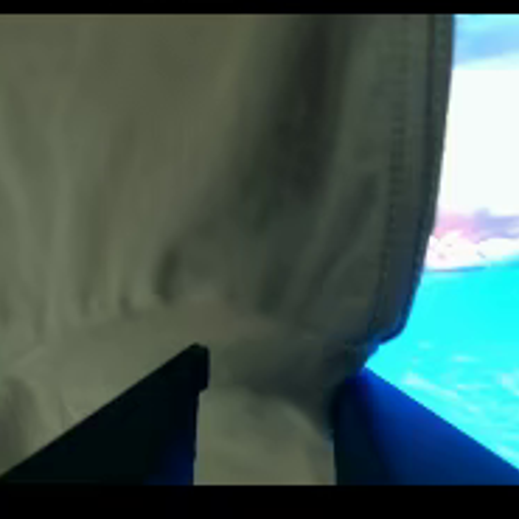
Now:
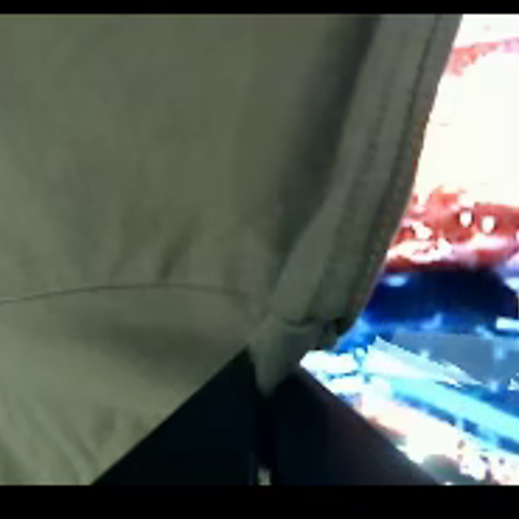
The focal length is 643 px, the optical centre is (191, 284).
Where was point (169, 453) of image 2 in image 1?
on the gripper
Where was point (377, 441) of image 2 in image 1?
on the gripper
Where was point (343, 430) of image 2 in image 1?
on the gripper
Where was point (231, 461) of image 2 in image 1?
on the gripper
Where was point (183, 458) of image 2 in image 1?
on the gripper
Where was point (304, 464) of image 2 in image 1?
on the gripper
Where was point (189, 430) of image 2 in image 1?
on the gripper
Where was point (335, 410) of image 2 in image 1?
on the gripper
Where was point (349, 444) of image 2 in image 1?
on the gripper
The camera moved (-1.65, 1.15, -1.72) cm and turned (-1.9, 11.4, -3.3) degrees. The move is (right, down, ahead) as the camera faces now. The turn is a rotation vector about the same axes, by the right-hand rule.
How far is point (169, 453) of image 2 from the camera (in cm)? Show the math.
Match in image 1: it moves with the camera, so can't triangulate
Depth: about 10.7 cm
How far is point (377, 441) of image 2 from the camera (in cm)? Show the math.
Match in image 1: it moves with the camera, so can't triangulate
Depth: about 11.3 cm
